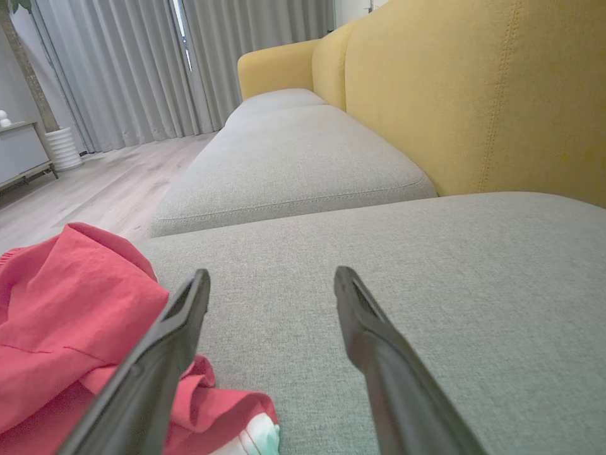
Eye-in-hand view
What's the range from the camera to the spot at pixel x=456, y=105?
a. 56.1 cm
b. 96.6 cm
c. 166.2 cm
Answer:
a
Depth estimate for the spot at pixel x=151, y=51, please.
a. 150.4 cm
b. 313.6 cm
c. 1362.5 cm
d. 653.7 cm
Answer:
b
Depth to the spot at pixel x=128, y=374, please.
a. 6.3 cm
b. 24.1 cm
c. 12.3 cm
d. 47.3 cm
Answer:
a
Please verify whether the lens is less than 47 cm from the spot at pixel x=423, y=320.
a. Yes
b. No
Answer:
a
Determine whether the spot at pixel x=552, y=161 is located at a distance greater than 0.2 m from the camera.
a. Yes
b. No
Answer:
a
